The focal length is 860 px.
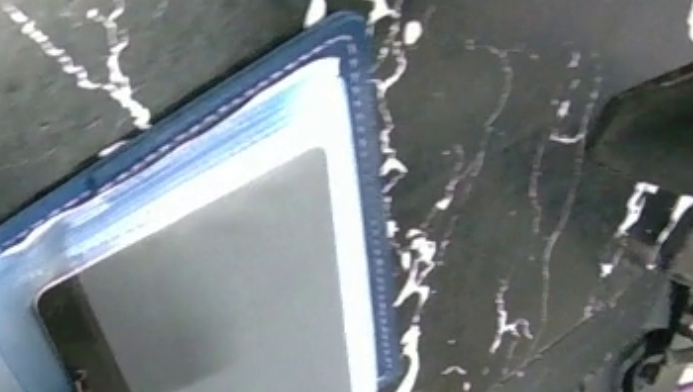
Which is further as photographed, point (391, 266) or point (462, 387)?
point (462, 387)

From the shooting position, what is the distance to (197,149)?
144 millimetres

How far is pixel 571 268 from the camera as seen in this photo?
0.289 meters

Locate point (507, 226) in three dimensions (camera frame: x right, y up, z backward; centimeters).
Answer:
(4.3, -0.9, -24.4)

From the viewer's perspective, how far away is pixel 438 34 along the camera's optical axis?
0.595 feet

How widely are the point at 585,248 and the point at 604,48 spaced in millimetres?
78

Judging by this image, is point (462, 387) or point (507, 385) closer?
point (462, 387)

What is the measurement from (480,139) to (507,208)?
3.4cm

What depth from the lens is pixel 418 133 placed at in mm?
193

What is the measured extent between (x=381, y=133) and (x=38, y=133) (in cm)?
7.9

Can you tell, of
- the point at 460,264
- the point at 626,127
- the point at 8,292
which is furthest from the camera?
the point at 460,264

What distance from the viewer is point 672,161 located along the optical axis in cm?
17.0

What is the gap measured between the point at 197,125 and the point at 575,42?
0.377 ft

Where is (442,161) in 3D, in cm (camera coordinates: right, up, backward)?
(2.1, 0.7, -20.5)

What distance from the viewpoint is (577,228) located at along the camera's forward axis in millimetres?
277

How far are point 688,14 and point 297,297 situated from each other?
5.83 inches

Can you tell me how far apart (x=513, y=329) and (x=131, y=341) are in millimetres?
161

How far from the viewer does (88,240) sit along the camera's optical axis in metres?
0.134

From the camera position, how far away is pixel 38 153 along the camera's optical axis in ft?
0.405

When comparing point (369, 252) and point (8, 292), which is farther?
point (369, 252)

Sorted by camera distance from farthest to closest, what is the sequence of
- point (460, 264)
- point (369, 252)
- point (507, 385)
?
point (507, 385) > point (460, 264) > point (369, 252)

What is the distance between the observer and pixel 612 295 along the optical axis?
13.04 inches

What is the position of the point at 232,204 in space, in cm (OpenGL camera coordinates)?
(-2.1, -0.2, -15.3)
